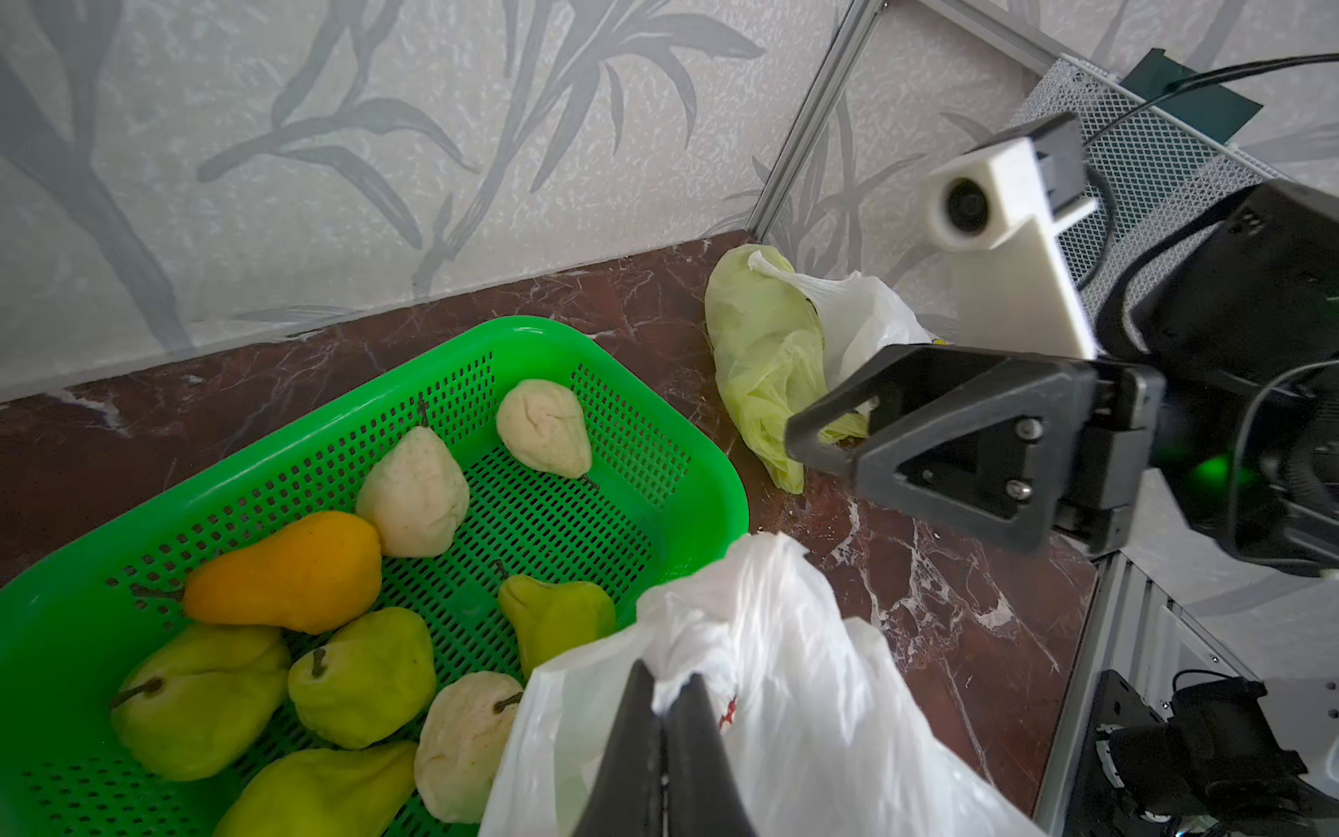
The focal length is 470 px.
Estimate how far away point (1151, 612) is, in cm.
60.7
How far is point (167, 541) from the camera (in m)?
0.25
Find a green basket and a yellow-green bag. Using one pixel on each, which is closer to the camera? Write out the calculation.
Green basket: at (630, 527), depth ≈ 42.9 cm
Yellow-green bag: at (764, 329), depth ≈ 54.3 cm
Depths: 42.9 < 54.3
Closer to the camera: green basket
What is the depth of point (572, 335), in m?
0.42
